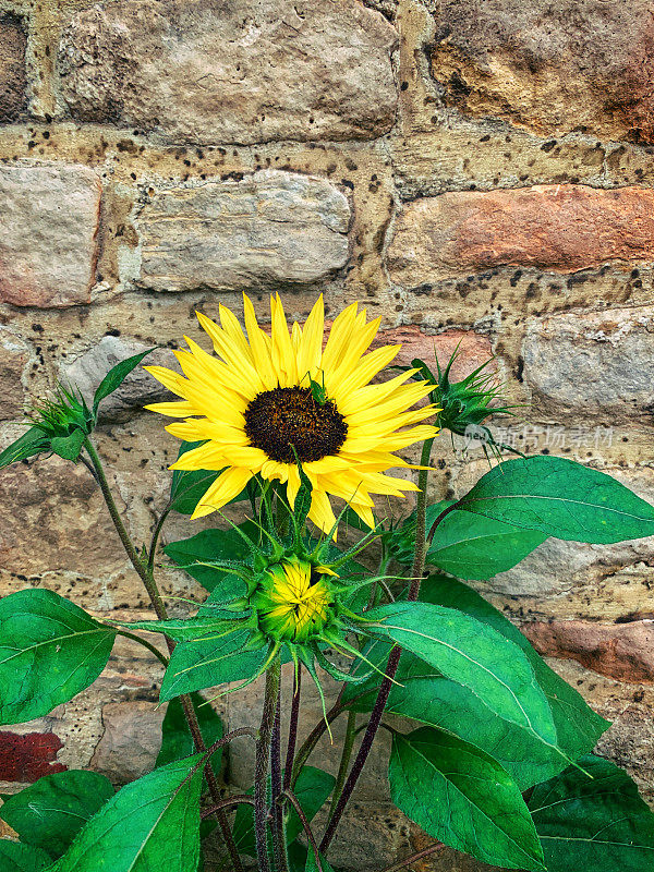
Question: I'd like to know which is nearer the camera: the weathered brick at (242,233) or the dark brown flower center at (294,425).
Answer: the dark brown flower center

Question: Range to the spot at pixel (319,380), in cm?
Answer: 81.9 cm

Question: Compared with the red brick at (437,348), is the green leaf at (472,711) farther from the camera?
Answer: no

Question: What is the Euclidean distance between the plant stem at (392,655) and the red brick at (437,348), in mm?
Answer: 338 mm

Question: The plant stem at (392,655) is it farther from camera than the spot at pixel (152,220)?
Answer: no

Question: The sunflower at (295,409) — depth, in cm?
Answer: 78.6 cm

